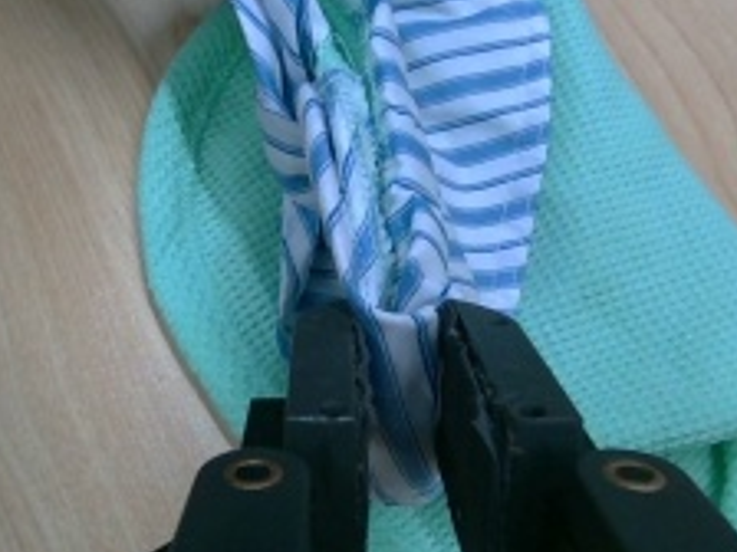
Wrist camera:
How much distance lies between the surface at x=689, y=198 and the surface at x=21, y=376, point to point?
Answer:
15.4 centimeters.
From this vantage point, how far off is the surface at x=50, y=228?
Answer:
15.2 centimeters.
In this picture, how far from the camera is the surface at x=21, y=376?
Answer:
13.8 centimeters.
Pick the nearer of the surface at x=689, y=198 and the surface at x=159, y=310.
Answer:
The surface at x=159, y=310.
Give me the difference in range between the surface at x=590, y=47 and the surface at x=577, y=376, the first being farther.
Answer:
2.4 centimeters.
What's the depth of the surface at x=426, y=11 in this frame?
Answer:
16.9 centimeters.
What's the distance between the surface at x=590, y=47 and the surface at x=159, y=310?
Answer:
12.0 centimeters.
